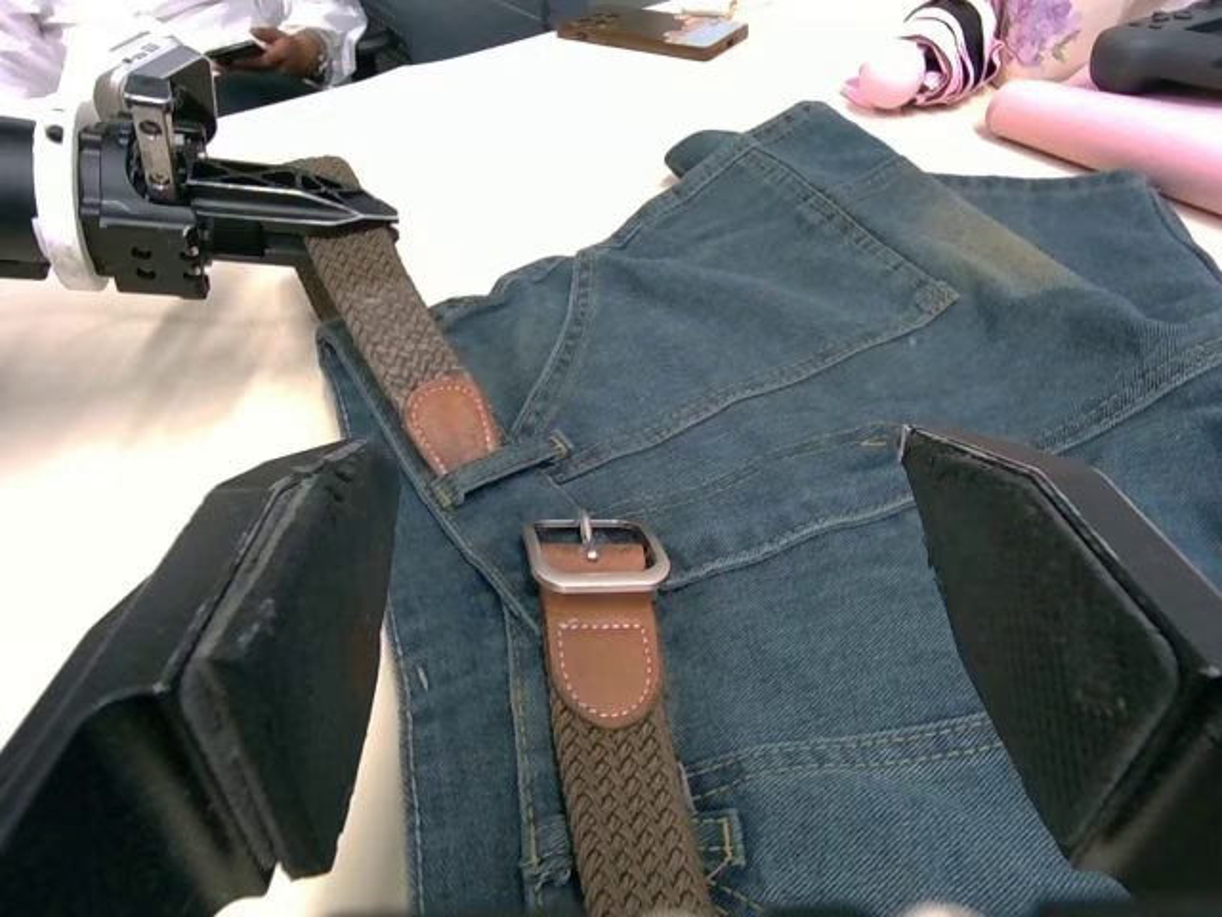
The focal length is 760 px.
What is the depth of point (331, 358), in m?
0.320
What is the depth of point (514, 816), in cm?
18.7
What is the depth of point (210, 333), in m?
0.379
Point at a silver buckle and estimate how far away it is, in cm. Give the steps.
Position in the image: (642, 581)
Endpoints: (527, 553), (665, 553)
Span in the image = 665 - 527 = 138 px
Real span ≈ 4.1 cm
Distance from the camera = focal length · real span / span in the image = 760 · 4.1 / 138 = 22.6 cm
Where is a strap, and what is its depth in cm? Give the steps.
Position in the image: (631, 820)
Endpoints: (560, 764), (671, 742)
Span in the image = √((671 - 560)² + (764 - 742)²) = 113 px
Real span ≈ 2.8 cm
Distance from the camera = focal length · real span / span in the image = 760 · 2.8 / 113 = 18.8 cm
